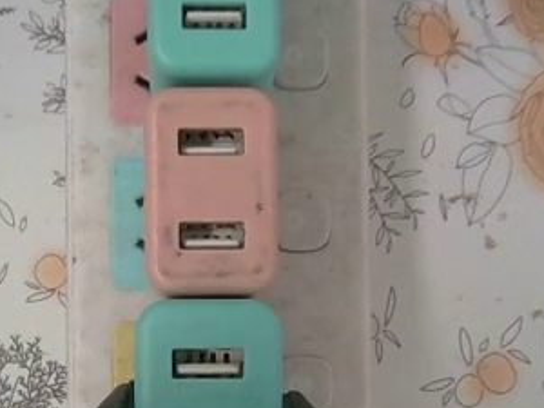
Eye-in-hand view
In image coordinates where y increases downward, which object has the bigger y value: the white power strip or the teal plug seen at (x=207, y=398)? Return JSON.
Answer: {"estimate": "the teal plug"}
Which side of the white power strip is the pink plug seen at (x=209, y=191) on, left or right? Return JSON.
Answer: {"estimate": "left"}
